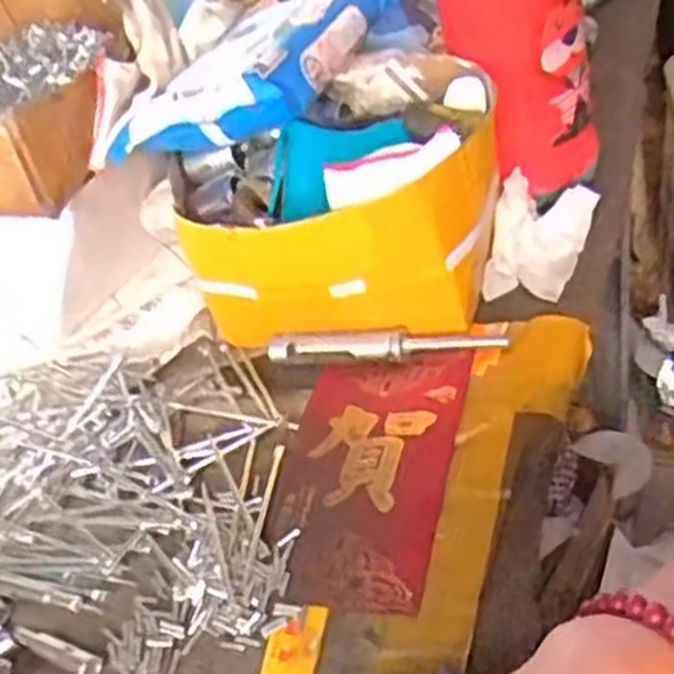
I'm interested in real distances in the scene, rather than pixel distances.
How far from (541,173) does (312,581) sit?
28.8 centimetres

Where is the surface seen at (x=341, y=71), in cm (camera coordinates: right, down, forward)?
(0.4, -15.0, 53.6)

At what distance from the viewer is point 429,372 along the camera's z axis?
47.3 cm

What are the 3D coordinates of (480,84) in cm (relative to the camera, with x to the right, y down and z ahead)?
(7.8, -13.1, 48.9)

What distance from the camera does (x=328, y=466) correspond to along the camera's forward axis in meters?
0.442

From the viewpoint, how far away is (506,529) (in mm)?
393

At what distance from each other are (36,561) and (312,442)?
0.153 m

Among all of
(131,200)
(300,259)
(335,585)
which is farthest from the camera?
(131,200)

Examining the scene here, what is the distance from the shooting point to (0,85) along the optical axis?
0.613m

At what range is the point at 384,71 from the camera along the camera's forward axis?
53.0 centimetres

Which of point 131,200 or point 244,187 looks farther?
point 131,200

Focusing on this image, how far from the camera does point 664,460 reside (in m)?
1.060

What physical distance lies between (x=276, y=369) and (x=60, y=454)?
0.418 feet

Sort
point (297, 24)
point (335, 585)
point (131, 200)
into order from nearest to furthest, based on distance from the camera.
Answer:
point (335, 585)
point (297, 24)
point (131, 200)

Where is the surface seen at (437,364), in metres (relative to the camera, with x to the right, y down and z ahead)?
(0.055, 0.016, 0.473)

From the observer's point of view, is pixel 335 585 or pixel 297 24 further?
pixel 297 24

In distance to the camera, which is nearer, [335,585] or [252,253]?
[335,585]

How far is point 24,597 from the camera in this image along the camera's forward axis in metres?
0.431

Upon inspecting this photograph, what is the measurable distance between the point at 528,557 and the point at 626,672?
5.30 inches

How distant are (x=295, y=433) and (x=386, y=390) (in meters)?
0.054

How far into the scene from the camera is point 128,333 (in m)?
0.565

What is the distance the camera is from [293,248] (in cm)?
45.8

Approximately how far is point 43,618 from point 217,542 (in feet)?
0.302
